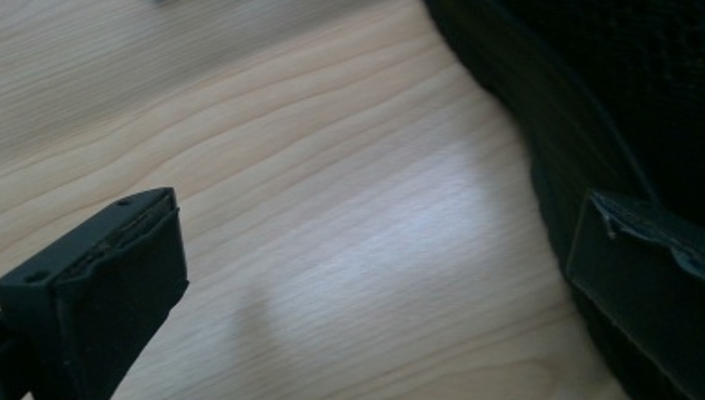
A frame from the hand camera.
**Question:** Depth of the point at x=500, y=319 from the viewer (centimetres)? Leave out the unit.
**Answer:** 11.3

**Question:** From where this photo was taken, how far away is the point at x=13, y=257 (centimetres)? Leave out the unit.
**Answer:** 13.0

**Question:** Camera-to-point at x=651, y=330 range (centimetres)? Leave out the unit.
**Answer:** 6.8

